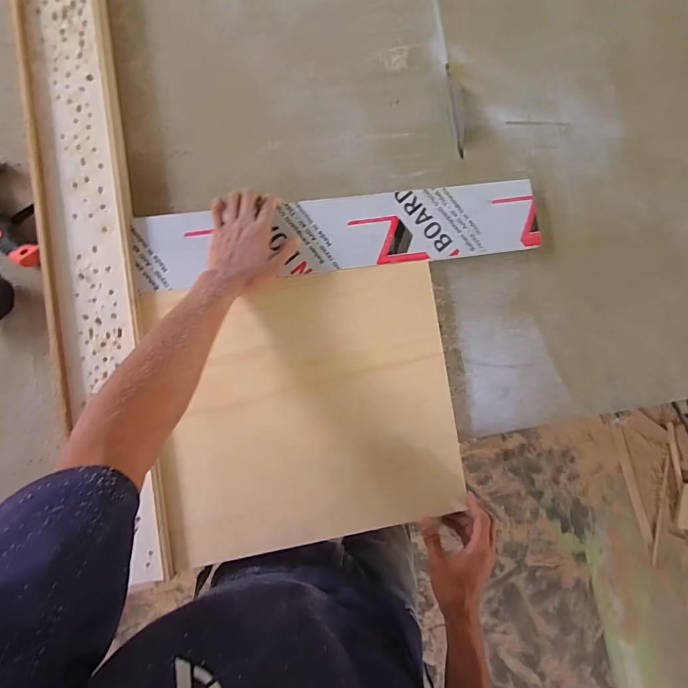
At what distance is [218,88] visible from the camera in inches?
23.81

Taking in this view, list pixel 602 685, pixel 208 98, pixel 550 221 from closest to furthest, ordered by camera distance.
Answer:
pixel 208 98, pixel 550 221, pixel 602 685

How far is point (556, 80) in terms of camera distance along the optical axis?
66.4cm

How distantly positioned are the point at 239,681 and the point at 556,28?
3.050ft

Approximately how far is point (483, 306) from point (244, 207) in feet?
1.26

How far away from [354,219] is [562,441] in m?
1.24

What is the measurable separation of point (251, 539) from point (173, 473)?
0.14 m

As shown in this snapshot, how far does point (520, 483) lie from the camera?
4.570 ft

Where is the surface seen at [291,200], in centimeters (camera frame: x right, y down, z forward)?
(-7.9, -21.6, 60.7)

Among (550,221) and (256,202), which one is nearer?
(256,202)

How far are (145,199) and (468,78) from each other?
0.53 meters

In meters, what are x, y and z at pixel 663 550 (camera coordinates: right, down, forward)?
(1.110, 0.716, 1.397)

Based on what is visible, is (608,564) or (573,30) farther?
(608,564)

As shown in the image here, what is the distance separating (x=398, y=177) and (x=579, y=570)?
146.7cm

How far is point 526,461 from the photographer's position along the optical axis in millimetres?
1396

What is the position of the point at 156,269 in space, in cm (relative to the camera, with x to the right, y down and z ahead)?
(-26.0, -10.4, 55.8)

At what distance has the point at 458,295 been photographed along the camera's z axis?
62.9cm

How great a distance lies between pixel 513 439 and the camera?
1.40 meters

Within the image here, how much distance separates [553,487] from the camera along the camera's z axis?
1398 millimetres

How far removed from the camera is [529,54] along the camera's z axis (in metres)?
0.65

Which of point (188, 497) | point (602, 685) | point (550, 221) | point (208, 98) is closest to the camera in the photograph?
point (188, 497)

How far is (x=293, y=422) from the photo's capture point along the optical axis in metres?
0.57

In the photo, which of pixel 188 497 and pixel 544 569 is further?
pixel 544 569
